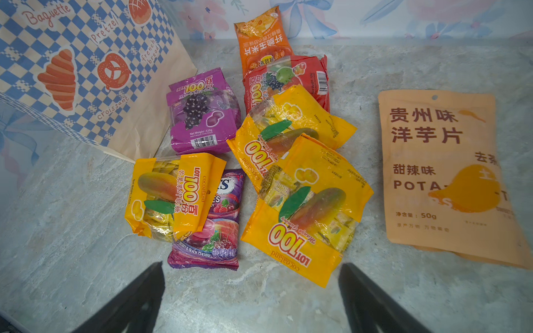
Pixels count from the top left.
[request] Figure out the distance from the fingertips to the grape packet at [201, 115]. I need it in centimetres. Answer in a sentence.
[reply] Measured at the fingertips, my distance to the grape packet at [201, 115] is 32.7 centimetres.
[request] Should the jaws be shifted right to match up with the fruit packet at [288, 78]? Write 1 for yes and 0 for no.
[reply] 1
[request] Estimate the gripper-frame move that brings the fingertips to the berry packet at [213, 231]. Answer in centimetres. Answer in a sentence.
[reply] In the gripper's frame, the offset from the fingertips to the berry packet at [213, 231] is 7.3 centimetres to the left, 14.5 centimetres down and 17.5 centimetres forward.
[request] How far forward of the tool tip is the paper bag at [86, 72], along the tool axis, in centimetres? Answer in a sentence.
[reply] The axial distance from the jaws to the paper bag at [86, 72] is 22.5 centimetres.
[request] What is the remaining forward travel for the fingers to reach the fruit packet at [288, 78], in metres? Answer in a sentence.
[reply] Only counting the approach direction, the fruit packet at [288, 78] is forward of the fingertip plane by 0.333 metres.
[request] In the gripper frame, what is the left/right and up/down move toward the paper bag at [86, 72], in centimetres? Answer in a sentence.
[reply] To line the gripper up with the paper bag at [86, 72] in its own frame, it should move 23.9 centimetres to the left and 8.1 centimetres up.
